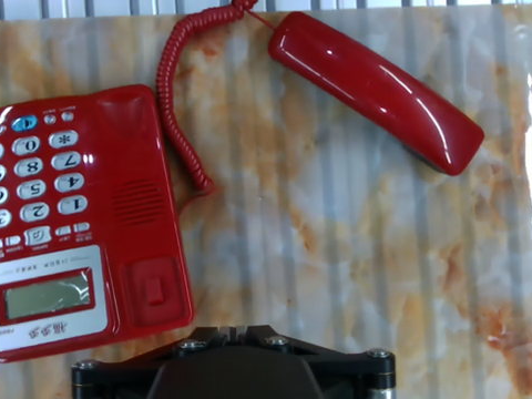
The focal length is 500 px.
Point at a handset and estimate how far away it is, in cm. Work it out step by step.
Location: (377, 90)
Endpoints: (279, 24), (473, 155)
Apparent size = sqrt((473 - 279)**2 + (155 - 24)**2) = 234 px
Real size ~ 19.3 cm
Depth = focal length * real size / apparent size = 500 * 19.3 / 234 = 41.2 cm
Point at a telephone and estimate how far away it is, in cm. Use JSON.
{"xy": [78, 216], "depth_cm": 40.2}
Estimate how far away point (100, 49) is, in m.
0.446
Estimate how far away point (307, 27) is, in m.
0.411
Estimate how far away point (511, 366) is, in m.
0.451
